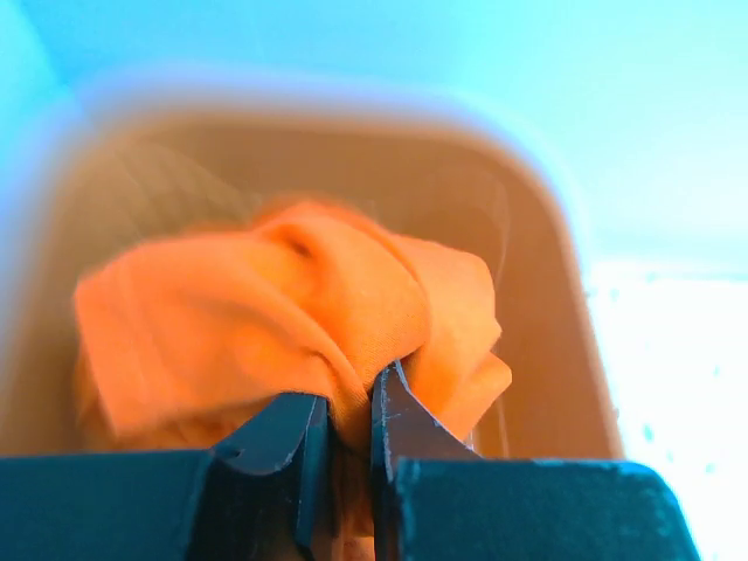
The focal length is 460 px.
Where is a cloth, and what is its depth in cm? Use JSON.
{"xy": [203, 324], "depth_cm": 11.5}
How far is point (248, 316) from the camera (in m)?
0.111
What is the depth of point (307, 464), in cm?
7.3
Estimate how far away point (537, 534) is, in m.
0.030
